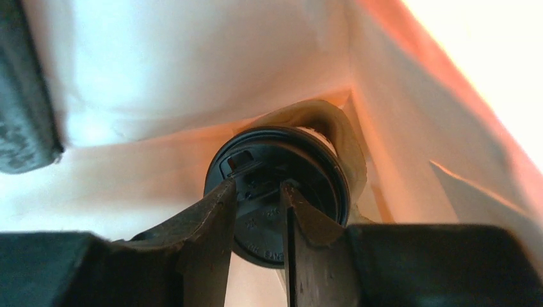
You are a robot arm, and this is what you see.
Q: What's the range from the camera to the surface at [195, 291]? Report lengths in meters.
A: The camera is 0.075 m from the surface at [195, 291].
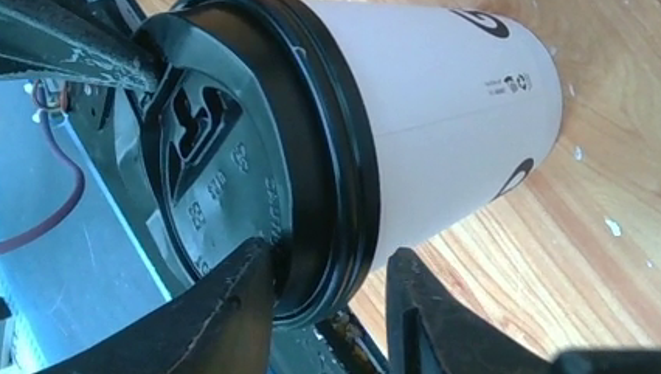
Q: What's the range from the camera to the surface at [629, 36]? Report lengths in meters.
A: The camera is 0.196 m from the surface at [629, 36].
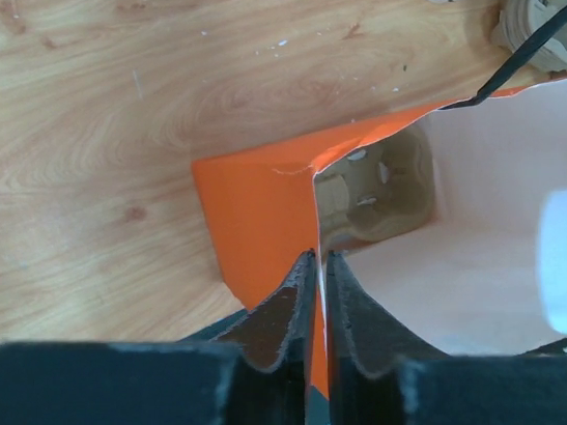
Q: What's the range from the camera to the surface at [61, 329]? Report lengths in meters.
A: The camera is 0.369 m from the surface at [61, 329].
